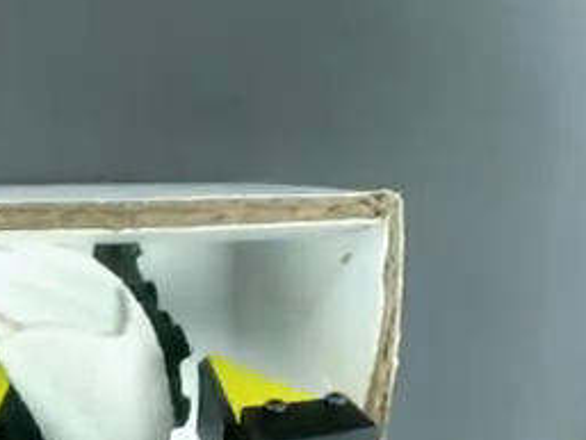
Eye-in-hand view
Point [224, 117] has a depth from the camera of 18.5 cm.
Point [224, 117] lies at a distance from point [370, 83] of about 7.2 cm.
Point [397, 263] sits 10.1 cm from the camera.
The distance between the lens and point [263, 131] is 19.2 cm.
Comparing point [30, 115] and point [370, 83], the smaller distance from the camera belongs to point [30, 115].
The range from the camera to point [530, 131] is 26.3 cm.
